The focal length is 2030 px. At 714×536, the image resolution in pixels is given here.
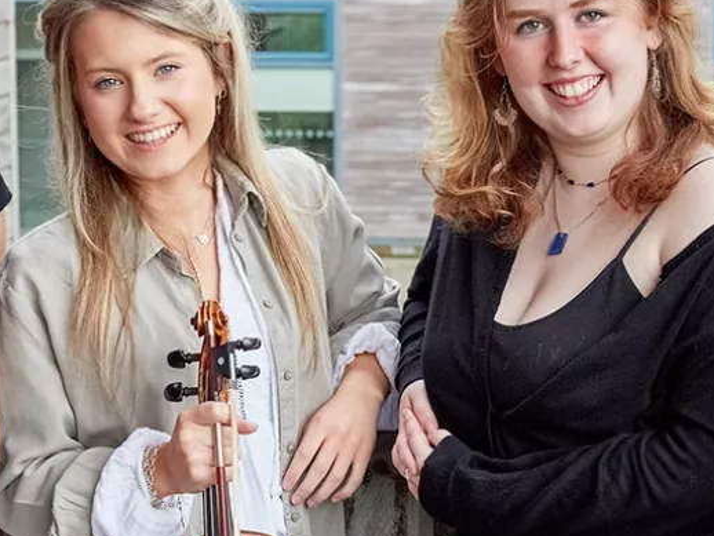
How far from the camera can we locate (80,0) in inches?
93.0

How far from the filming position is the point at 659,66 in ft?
7.73

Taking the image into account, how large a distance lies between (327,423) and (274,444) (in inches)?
2.6

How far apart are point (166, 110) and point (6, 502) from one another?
48 cm

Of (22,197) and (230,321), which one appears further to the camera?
(22,197)

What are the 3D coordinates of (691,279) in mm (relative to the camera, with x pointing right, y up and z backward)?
(363, -12, -2191)

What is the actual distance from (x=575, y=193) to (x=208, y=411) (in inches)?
20.7

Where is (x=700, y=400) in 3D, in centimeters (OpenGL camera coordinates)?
(37, -14, -218)

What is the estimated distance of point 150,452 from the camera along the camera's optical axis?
226 cm

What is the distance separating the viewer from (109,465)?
7.41 ft

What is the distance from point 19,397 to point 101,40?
42cm

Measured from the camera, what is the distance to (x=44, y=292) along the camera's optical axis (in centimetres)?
234

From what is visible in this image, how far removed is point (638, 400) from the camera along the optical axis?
2216 mm

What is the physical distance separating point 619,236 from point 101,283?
1.95 feet

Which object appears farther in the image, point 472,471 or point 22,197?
point 22,197

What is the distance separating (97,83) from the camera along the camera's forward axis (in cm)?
235

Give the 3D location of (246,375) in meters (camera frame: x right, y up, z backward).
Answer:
(-0.12, -0.11, -2.15)

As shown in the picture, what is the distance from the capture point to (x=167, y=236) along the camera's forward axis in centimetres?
242

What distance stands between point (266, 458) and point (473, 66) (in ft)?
1.74

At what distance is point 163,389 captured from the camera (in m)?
2.35
